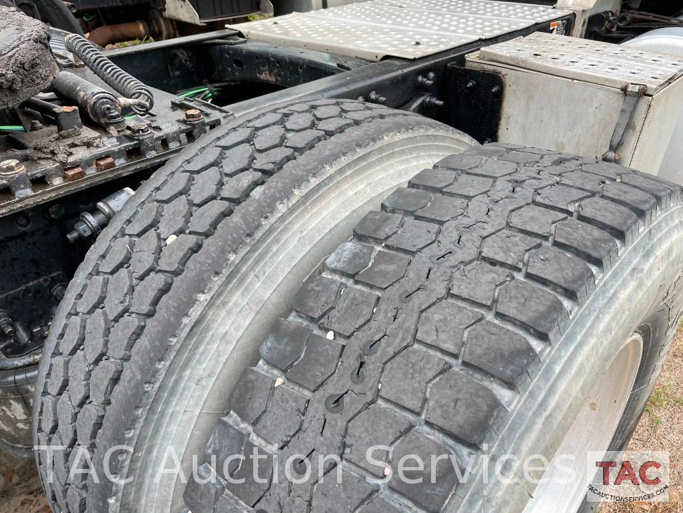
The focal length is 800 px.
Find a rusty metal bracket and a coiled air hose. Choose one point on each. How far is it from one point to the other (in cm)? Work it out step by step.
Rusty metal bracket: pixel (624, 119), depth ≈ 191.2 cm
Coiled air hose: pixel (112, 75), depth ≈ 183.9 cm
Difference in the image plane ≈ 121.0 cm
Depth difference = 191.2 − 183.9 = 7.3 cm
Distance = √(difference in the image plane² + depth difference²) = √(121.0² + 7.3²) = 121.2 cm
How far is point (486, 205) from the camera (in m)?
1.442
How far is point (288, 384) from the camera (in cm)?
134.9
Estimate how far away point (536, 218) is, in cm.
140.7
